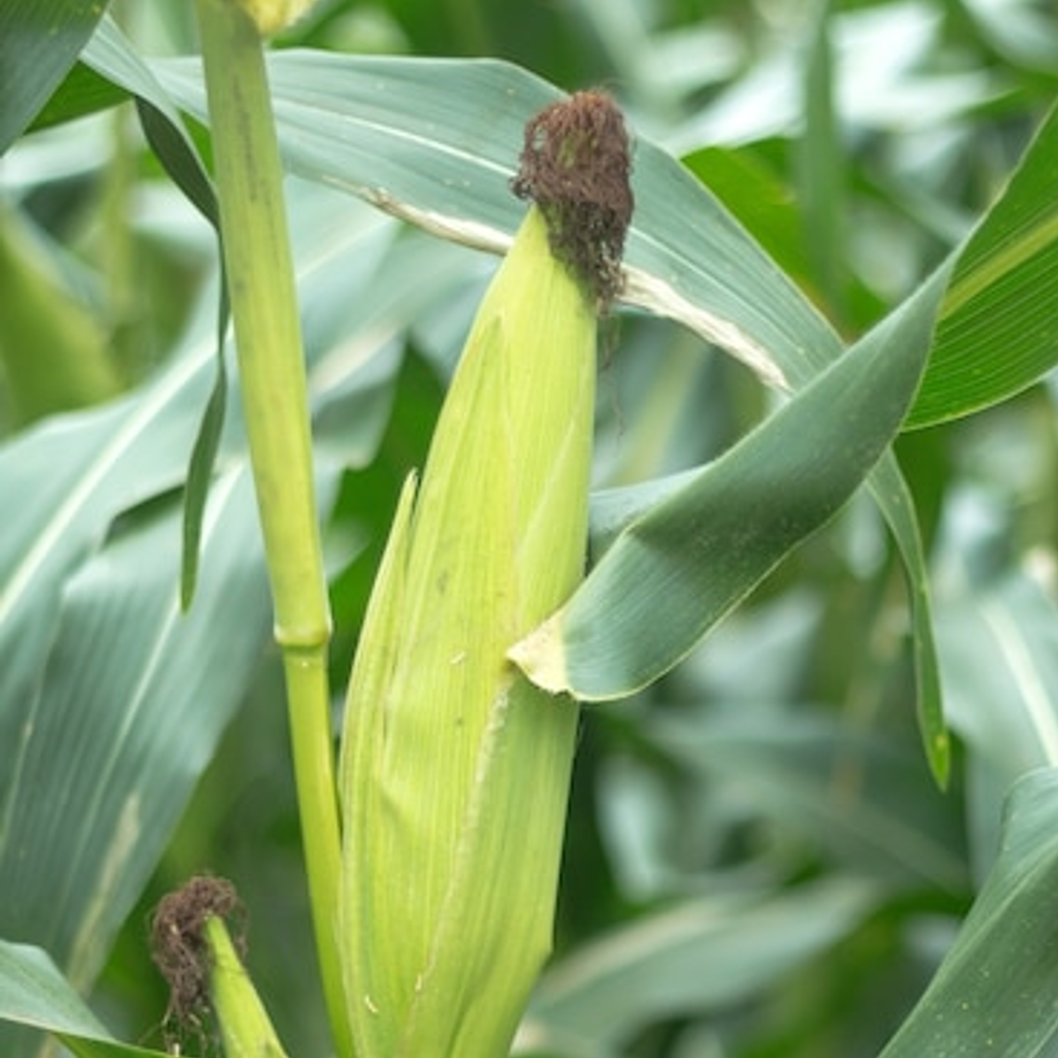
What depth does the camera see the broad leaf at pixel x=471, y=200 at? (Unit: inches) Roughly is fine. 34in
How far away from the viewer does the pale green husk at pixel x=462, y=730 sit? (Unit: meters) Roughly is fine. 0.77m
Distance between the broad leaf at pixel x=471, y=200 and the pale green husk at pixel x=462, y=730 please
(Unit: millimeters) 169mm
